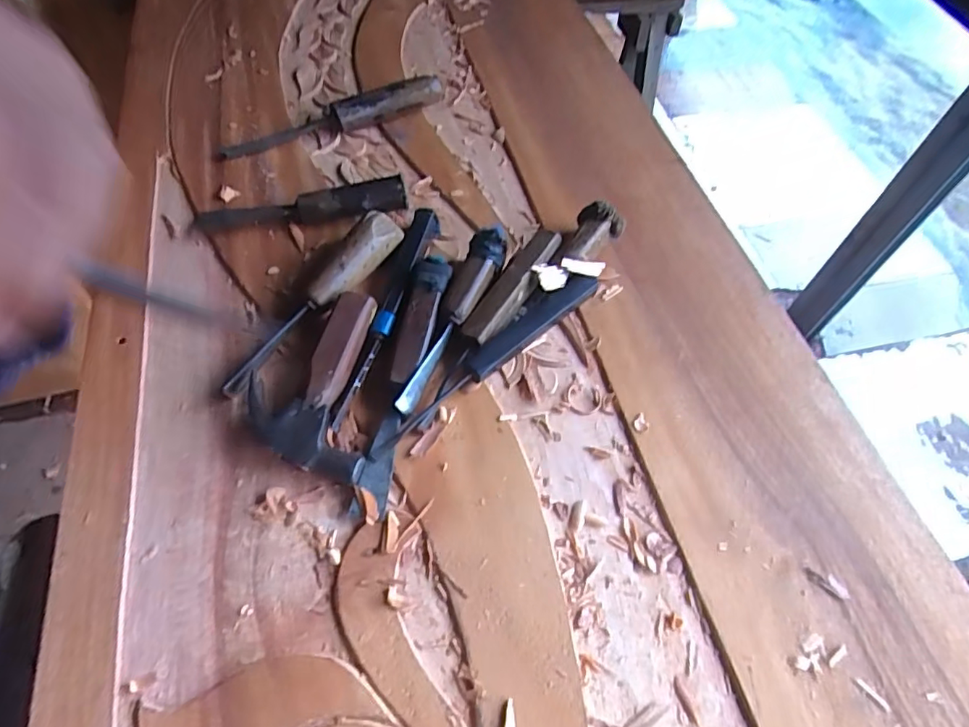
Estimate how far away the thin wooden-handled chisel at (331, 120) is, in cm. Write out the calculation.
Opposite edges: (220, 160), (442, 82)
Physical size ≈ 25.3 cm
Size in pixels = √((442 − 220)² + (160 − 82)²) = 235 px
Focal length ≈ 560 px
Depth = focal length × physical size ÷ size in pixels = 560 × 25.3 ÷ 235 = 60.3 cm
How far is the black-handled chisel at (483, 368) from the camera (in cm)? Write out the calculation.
Opposite edges: (379, 448), (595, 277)
Physical size ≈ 22.3 cm
Size in pixels = √((595 − 379)² + (448 − 277)²) = 275 px
Depth = focal length × physical size ÷ size in pixels = 560 × 22.3 ÷ 275 = 45.4 cm
